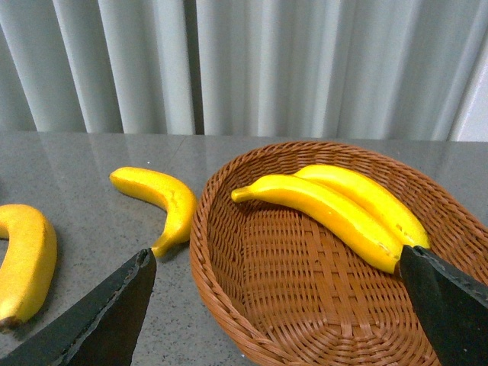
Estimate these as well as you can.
### Determine where the banana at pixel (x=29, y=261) lies with respect to the gripper's fingertips, reporting x, y, z in mm with camera axes x right, y down, z forward.
(-203, 45, 173)

